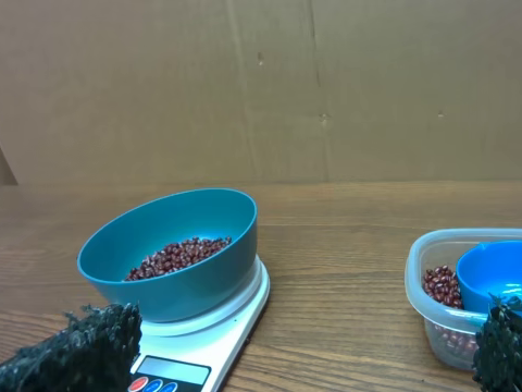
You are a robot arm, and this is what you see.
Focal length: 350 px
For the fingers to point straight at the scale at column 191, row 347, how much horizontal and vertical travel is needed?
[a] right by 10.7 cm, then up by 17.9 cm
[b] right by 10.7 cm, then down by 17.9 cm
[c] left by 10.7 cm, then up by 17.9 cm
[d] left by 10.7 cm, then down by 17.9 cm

[d]

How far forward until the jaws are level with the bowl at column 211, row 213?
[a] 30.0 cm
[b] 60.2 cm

[a]

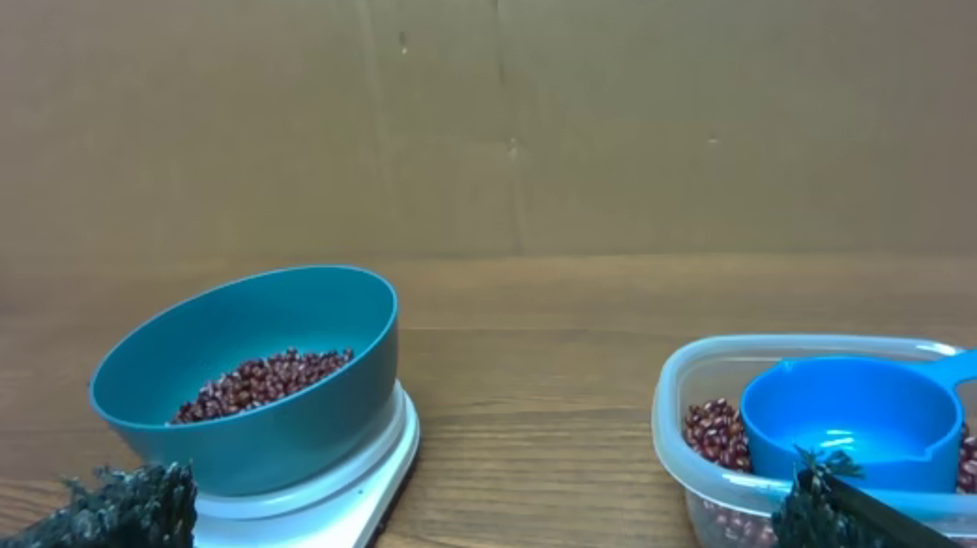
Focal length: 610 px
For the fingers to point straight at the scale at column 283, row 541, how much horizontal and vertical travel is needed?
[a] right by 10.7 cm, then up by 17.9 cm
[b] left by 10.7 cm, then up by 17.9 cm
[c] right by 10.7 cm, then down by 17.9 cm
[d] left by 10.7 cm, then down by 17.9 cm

[d]

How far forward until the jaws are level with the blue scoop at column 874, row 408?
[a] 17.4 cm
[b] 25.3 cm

[a]

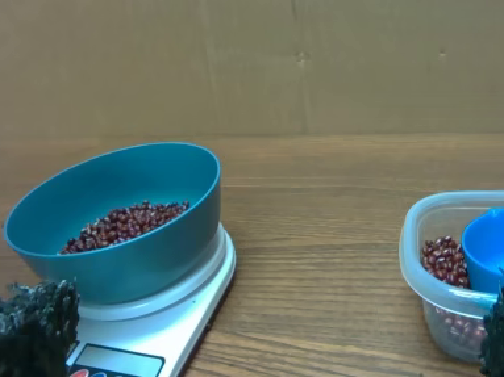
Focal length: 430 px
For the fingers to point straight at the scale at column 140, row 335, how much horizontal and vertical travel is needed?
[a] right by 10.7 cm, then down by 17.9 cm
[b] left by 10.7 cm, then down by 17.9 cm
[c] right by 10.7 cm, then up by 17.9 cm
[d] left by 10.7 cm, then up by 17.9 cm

[b]

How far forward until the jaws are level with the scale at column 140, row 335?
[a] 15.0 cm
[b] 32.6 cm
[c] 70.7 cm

[a]

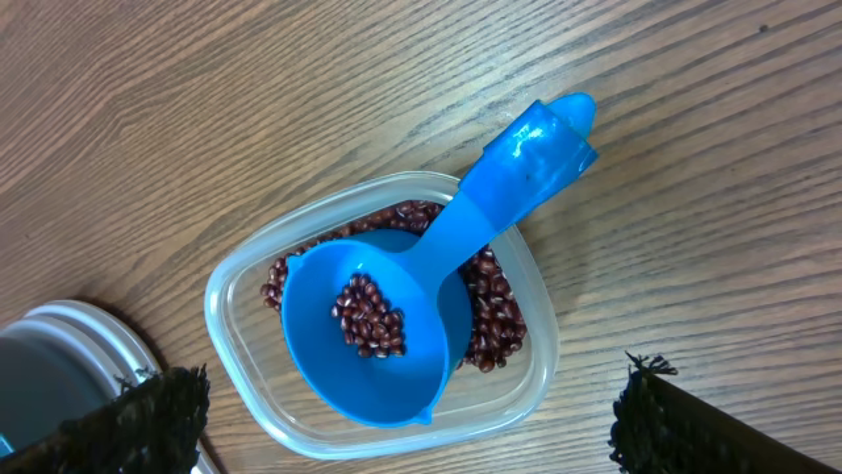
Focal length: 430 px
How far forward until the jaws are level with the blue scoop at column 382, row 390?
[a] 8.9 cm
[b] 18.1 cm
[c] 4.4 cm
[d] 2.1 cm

[a]

